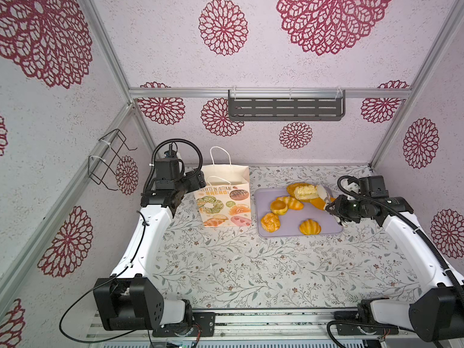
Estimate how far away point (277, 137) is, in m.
1.156
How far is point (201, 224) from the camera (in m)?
0.999
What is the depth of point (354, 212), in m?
0.686
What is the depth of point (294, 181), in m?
1.172
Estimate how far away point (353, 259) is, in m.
0.909
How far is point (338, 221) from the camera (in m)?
0.740
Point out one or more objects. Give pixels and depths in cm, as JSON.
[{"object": "knotted golden bun", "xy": [270, 222], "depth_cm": 96.6}, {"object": "lilac plastic tray", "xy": [289, 225], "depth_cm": 99.5}]
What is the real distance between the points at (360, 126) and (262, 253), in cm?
77.4
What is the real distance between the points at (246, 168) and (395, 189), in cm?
76.3
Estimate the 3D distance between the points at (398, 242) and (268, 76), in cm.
75.1
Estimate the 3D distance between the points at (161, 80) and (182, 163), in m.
0.485
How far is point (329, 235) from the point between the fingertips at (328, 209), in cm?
20.1
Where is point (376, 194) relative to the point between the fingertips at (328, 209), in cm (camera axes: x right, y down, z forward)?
6.9, -6.3, -20.0
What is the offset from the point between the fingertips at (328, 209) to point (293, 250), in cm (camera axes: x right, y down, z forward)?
-11.3, 17.9, 10.8
